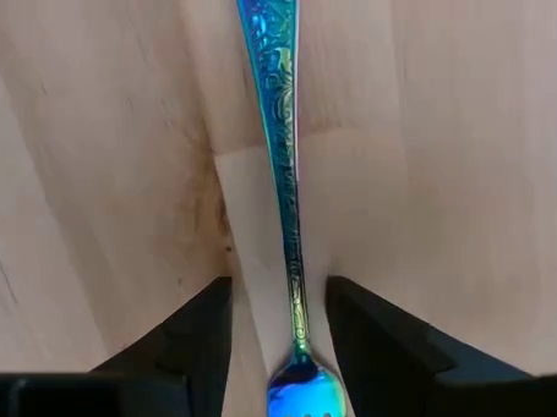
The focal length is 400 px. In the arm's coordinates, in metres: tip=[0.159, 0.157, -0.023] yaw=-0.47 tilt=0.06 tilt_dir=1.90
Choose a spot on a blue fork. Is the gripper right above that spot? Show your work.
Blue fork: pixel (289, 210)
Spot straight below the gripper: (287, 289)
Gap right in the image ~ -0.001 m
Gap up in the image ~ 0.026 m
Image right, in the arm's axes = (cos(yaw), sin(yaw)) = (cos(-0.47), sin(-0.47)) = (0.892, -0.453)
Image up, in the arm's axes = (-sin(yaw), cos(yaw)) = (0.453, 0.892)
Move = gap right * image right + gap up * image up = -0.001 * (0.892, -0.453) + 0.026 * (0.453, 0.892) = (0.011, 0.024) m
Goal = tip + move = (0.159, 0.157) + (0.011, 0.024) = (0.170, 0.181) m
Length of the move = sqrt(0.011**2 + 0.024**2) = 0.026 m
Lined up (within 0.02 m)? 0.026 >= 0.02, so no
